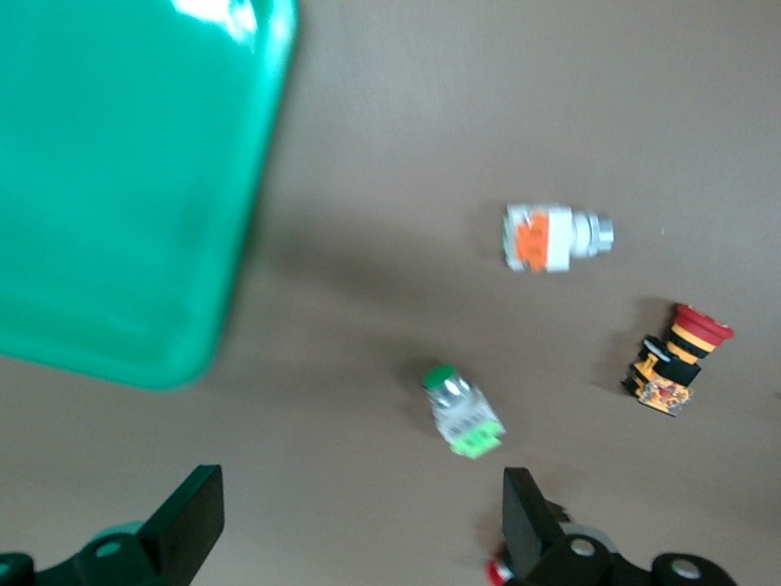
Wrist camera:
- Need to know: does aligning with the green tray located at (x=139, y=103) require a leftward move of the jaws? Format: JSON
- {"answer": true}
- Does the direction the gripper faces take it within 2 cm of the green cap located at (x=435, y=379)? Format: JSON
- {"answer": false}
- Along the gripper's forward direction, how far do the fingertips have left to the green tray located at (x=139, y=103), in centimeters? No need to be exact. Format: JSON
- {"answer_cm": 12}
